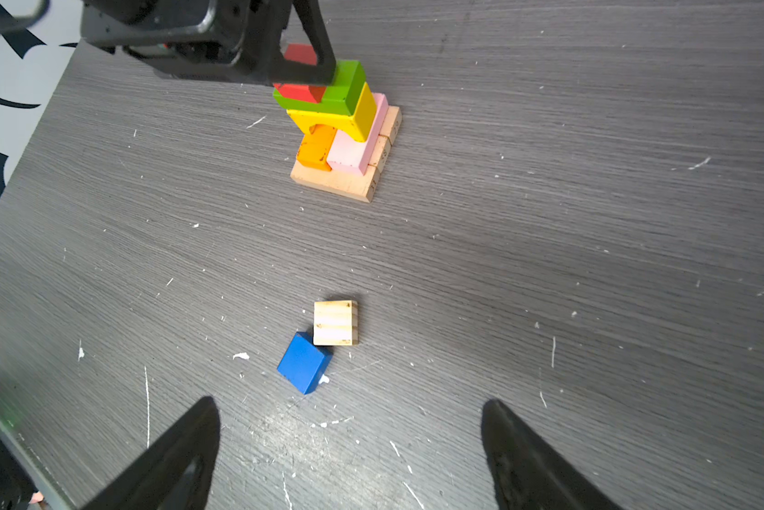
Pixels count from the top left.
If the goal is alignment with the blue square block at (303, 364), is the correct sideways move for the gripper right or left?

Left

Would the gripper's fingertips stop short of the blue square block at (303, 364) on a forward move of 6 cm? True or false?

True

Is the plain wood cube at (336, 330) more than 5 cm from the gripper's fingertips in a straight line? True or false?

True

